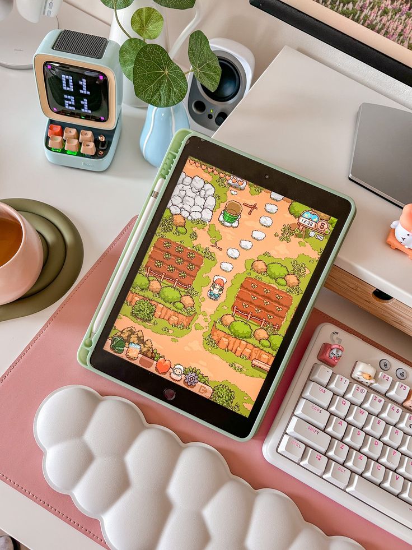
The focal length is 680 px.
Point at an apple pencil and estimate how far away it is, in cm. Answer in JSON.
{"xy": [127, 257], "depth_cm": 63.1}
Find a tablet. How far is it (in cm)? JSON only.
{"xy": [222, 285], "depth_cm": 63.3}
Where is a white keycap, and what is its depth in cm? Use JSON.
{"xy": [308, 434], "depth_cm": 61.5}
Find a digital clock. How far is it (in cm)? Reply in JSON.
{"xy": [80, 97], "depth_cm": 70.0}
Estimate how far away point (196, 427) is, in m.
0.631
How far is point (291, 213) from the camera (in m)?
0.633
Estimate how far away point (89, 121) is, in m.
0.721
